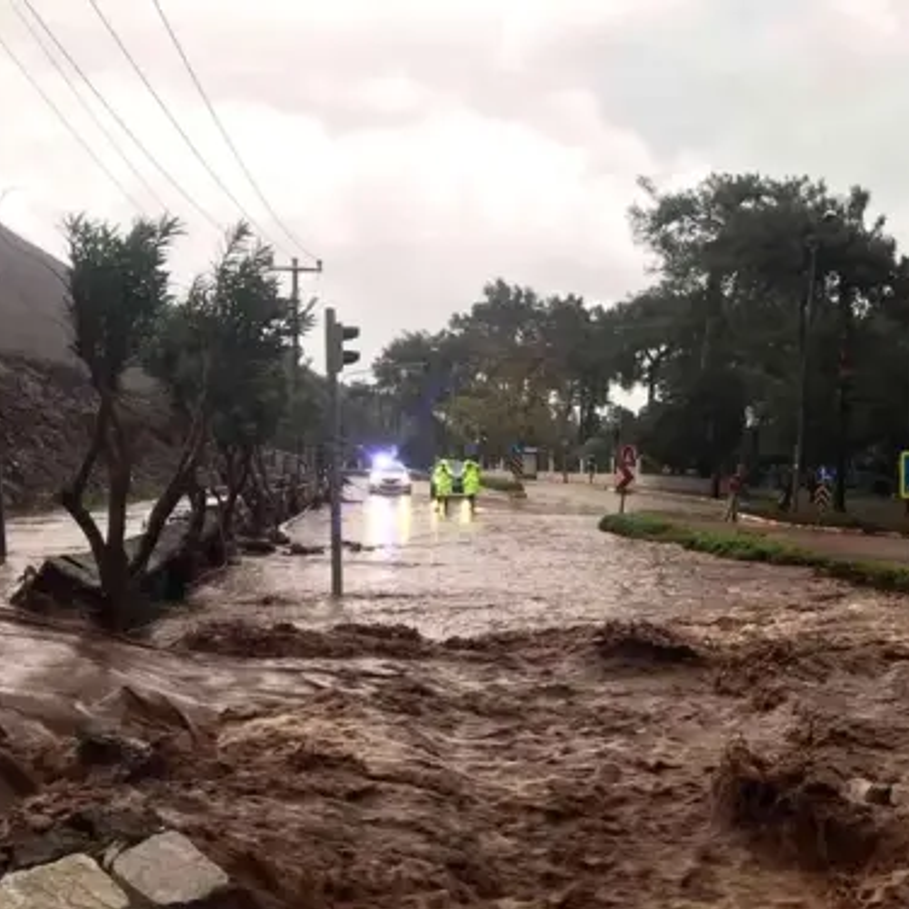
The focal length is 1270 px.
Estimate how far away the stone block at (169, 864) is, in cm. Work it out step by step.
Edge pixels: (110, 873), (227, 874)
Actual span ≈ 38.6 cm
Span in the image = √((227 − 110)² + (874 − 873)²) = 117 px
Distance = focal length × actual span ÷ span in the image = 1270 × 38.6 ÷ 117 = 419.0 cm
